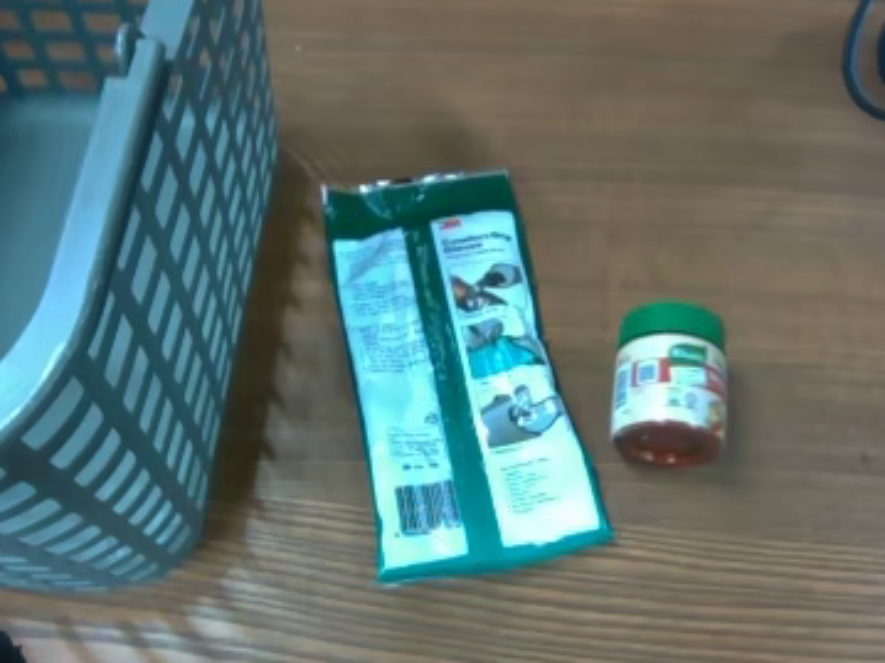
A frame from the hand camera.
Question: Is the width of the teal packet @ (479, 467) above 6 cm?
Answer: Yes

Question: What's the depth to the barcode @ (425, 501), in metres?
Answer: 0.472

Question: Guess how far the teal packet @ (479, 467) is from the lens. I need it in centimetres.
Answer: 48.4

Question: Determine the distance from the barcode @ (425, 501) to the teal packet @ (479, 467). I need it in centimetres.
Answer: 3.9

